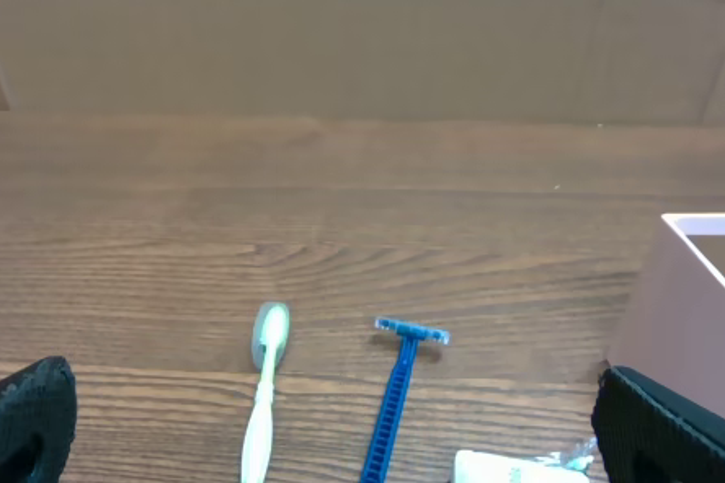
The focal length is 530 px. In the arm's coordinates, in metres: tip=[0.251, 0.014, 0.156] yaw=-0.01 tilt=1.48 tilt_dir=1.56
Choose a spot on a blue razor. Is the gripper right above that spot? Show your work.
Blue razor: at (415, 333)
Going straight down, the gripper lands: below the image
Gap right in the image ≈ 0.047 m
Gap up in the image ≈ 0.159 m
Image right, in the arm's axes = (cos(yaw), sin(yaw)) = (cos(-0.01), sin(-0.01)) = (1.000, -0.010)
Image up, in the arm's axes = (-sin(yaw), cos(yaw)) = (0.010, 1.000)
Move = gap right * image right + gap up * image up = 0.047 * (1.000, -0.010) + 0.159 * (0.010, 1.000) = (0.049, 0.159) m
Goal = tip + move = (0.251, 0.014) + (0.049, 0.159) = (0.300, 0.173) m
Length of the move = sqrt(0.049^2 + 0.159^2) = 0.166 m
Lined up (within 0.02 m)? 0.166 >= 0.02, so no
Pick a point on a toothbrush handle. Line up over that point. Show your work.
Toothbrush handle: at (260, 425)
Going straight down, the gripper lands: below the image
Gap right in the image ≈ -0.036 m
Gap up in the image ≈ 0.100 m
Image right, in the arm's axes = (cos(yaw), sin(yaw)) = (cos(-0.01), sin(-0.01)) = (1.000, -0.010)
Image up, in the arm's axes = (-sin(yaw), cos(yaw)) = (0.010, 1.000)
Move = gap right * image right + gap up * image up = -0.036 * (1.000, -0.010) + 0.100 * (0.010, 1.000) = (-0.035, 0.100) m
Goal = tip + move = (0.251, 0.014) + (-0.035, 0.100) = (0.216, 0.114) m
Length of the move = sqrt((-0.035)^2 + 0.100^2) = 0.106 m
Lined up already (within 0.02 m)? 0.106 >= 0.02, so no
